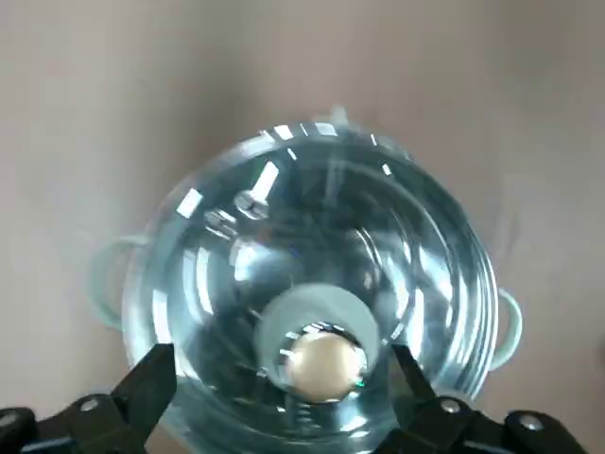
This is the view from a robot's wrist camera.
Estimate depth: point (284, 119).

Estimated at 0.342 m.

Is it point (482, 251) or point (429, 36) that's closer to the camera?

point (482, 251)

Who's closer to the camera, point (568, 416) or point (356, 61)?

Point (356, 61), it seems.

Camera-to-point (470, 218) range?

0.366 m.

